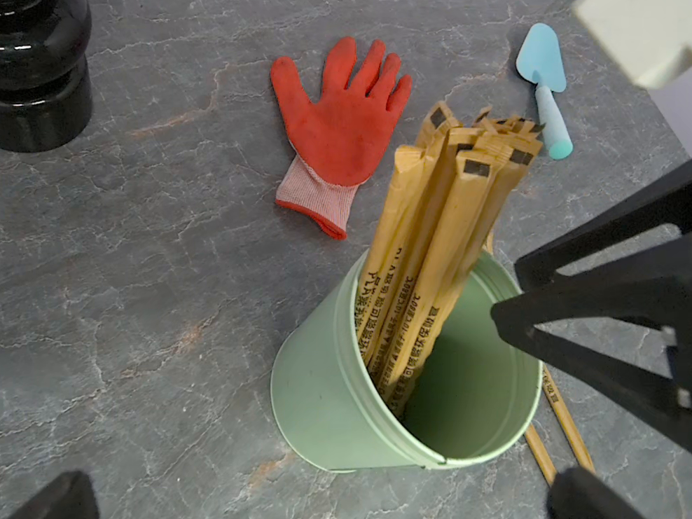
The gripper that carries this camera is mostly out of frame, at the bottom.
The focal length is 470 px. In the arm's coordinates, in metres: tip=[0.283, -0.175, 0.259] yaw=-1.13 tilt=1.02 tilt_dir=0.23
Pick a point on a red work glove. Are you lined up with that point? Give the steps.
Red work glove: pixel (342, 126)
Where the gripper would land if it went straight down: (192, 511)
Offset right in the image: about 0.103 m
Offset up in the image: about 0.302 m
Image right, in the arm's axes = (cos(yaw), sin(yaw)) = (cos(-1.13), sin(-1.13)) = (0.427, -0.904)
Image up, in the arm's axes = (-sin(yaw), cos(yaw)) = (0.904, 0.427)
Move = offset right * image right + offset up * image up = 0.103 * (0.427, -0.904) + 0.302 * (0.904, 0.427) = (0.317, 0.036) m
Target = tip + move = (0.283, -0.175) + (0.317, 0.036) = (0.600, -0.139) m
Length of the move = sqrt(0.317^2 + 0.036^2) = 0.319 m
Lined up (within 0.02 m)? 0.319 >= 0.02, so no
